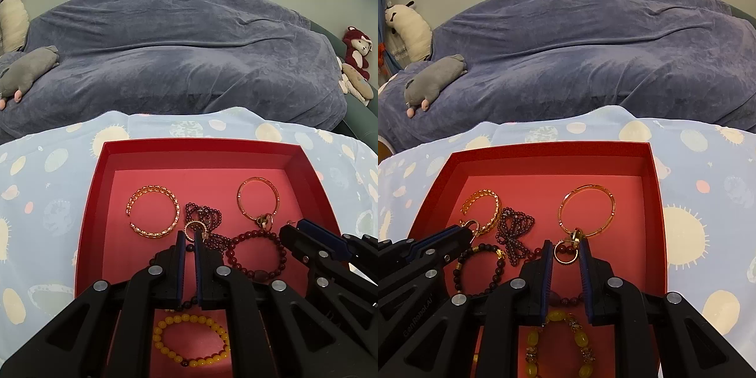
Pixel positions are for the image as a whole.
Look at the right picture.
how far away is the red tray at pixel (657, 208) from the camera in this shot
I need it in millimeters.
approx. 136 mm

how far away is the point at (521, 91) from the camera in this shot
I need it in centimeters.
approx. 64.4 cm

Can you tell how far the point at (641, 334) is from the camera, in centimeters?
approx. 4.7 cm

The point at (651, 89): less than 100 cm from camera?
yes

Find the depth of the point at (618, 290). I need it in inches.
approx. 2.8 in

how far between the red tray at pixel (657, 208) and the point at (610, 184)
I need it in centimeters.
approx. 7.7 cm

